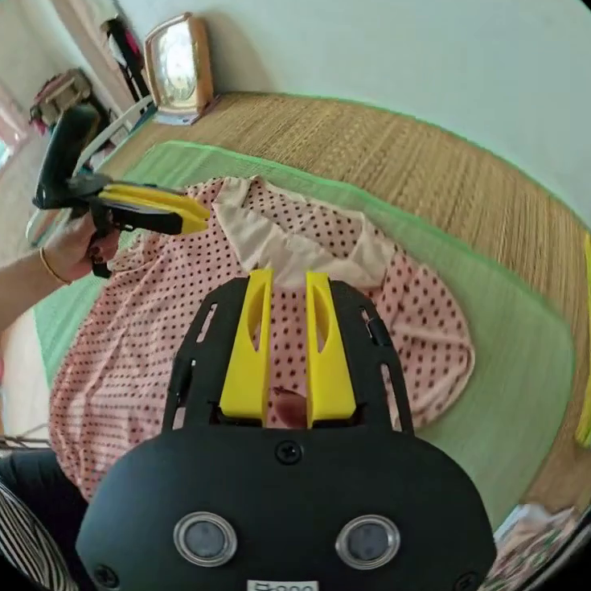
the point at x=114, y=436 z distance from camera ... 0.26m
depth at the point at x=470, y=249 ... 0.28m
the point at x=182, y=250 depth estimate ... 0.36m
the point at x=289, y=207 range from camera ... 0.35m
